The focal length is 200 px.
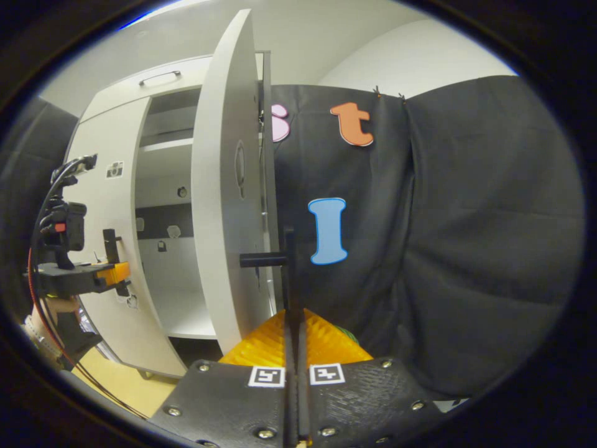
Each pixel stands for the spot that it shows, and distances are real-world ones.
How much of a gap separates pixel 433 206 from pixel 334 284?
0.547m

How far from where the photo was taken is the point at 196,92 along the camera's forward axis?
0.318 metres

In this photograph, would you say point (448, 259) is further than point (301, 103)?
No

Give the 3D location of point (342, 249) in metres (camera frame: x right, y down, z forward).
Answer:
(0.172, 0.113, 0.758)

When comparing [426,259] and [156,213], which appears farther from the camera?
[426,259]

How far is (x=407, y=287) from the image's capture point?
2.455ft

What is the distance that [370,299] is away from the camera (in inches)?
30.79

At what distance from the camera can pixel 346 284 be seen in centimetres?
76.9

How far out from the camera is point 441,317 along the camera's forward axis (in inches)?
21.81

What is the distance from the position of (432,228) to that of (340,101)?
74.1cm

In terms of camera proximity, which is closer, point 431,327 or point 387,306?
point 431,327

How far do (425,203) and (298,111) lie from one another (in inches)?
27.13

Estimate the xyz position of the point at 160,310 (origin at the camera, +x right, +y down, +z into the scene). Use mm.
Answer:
(-373, 267, 398)

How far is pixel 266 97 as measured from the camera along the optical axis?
280 mm

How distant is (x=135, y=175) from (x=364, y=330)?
1063mm

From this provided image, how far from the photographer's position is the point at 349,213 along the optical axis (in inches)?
29.84

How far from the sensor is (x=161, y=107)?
0.334 meters

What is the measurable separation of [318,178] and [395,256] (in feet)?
1.608

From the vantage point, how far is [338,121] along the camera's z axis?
73.9 cm

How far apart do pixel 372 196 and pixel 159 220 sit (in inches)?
31.00

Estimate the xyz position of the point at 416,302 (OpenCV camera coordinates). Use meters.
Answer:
(0.507, 0.373, 0.680)
